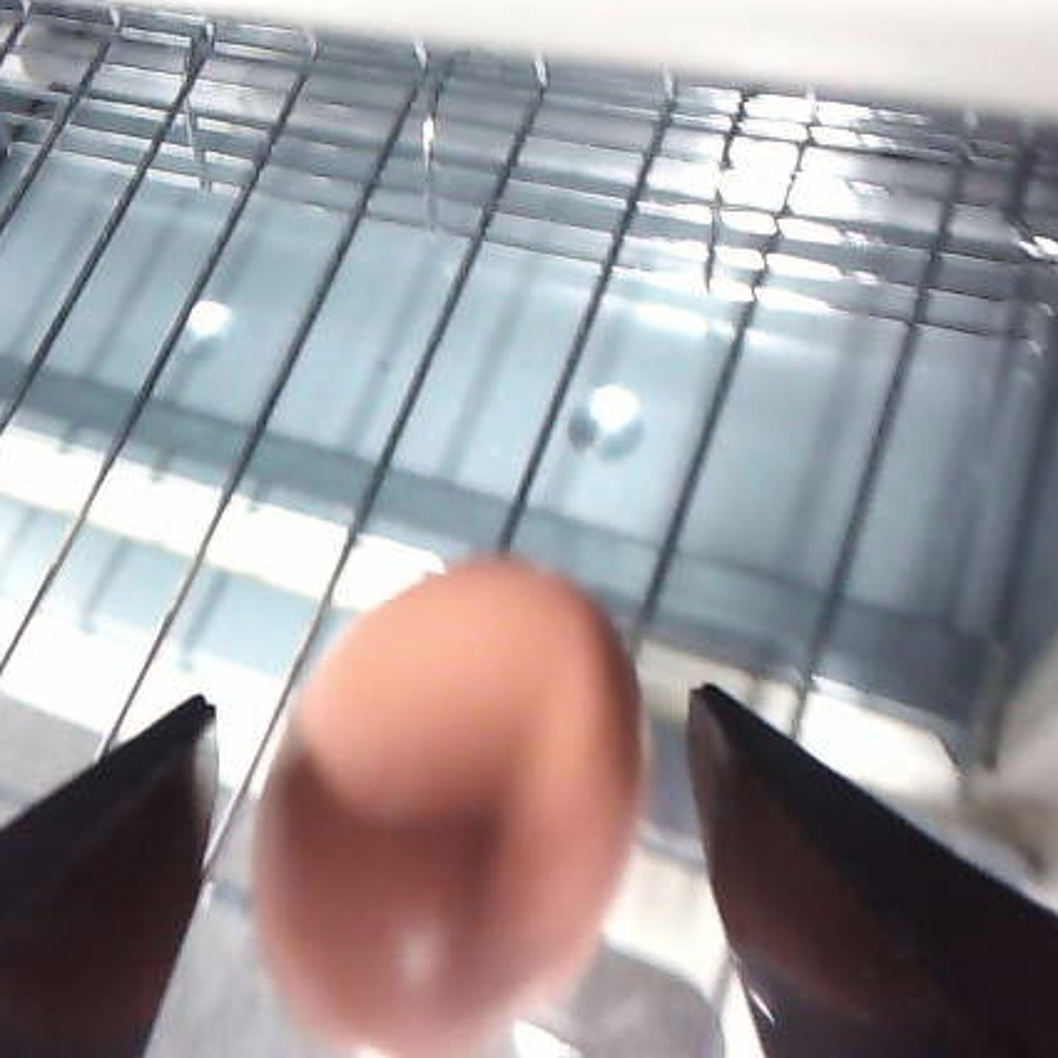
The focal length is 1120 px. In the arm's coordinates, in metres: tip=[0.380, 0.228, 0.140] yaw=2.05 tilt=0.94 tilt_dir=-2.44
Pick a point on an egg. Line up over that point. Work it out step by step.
Egg: at (456, 795)
Where the gripper would land: (459, 726)
Gap right in the picture ≈ 0.002 m
Gap up in the picture ≈ -0.010 m
Picture right, in the arm's axes = (cos(yaw), sin(yaw)) = (cos(2.05), sin(2.05)) = (-0.461, 0.887)
Picture up, in the arm's axes = (-sin(yaw), cos(yaw)) = (-0.887, -0.461)
Move = gap right * picture right + gap up * picture up = 0.002 * (-0.461, 0.887) + (-0.010) * (-0.887, -0.461) = (0.008, 0.006) m
New position = tip + move = (0.380, 0.228) + (0.008, 0.006) = (0.388, 0.234) m
Length of the move = sqrt(0.008^2 + 0.006^2) = 0.010 m
Already lined up (within 0.02 m)? 0.010 < 0.02, so yes
